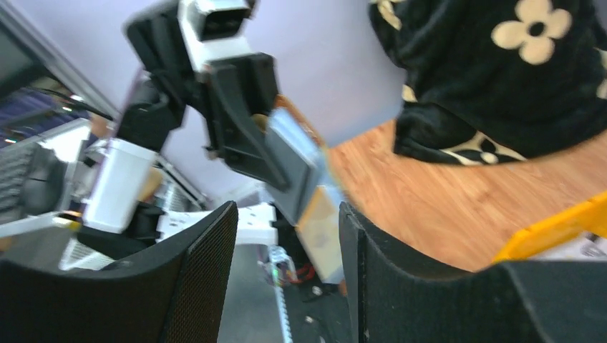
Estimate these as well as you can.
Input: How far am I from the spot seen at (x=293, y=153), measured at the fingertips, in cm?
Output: 10.2 cm.
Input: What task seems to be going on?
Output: A robot arm seems to be handling a small, blurry box-like object above or beside a wooden table.
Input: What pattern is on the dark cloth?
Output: The dark cloth has a pattern of pale cream flowers.
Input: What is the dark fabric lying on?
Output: The dark fabric is lying on a wooden surface.
